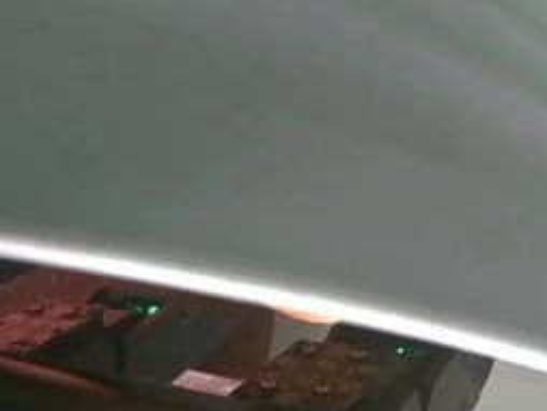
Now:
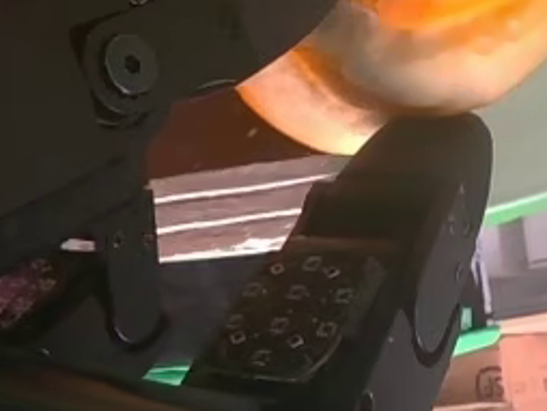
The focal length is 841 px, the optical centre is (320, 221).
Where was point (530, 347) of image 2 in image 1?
out of view
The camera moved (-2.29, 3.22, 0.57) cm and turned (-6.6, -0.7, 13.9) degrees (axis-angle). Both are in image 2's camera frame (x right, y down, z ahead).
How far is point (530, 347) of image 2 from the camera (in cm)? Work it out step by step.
In image 1: out of view, so can't triangulate
Estimated depth ≈ 257.6 cm
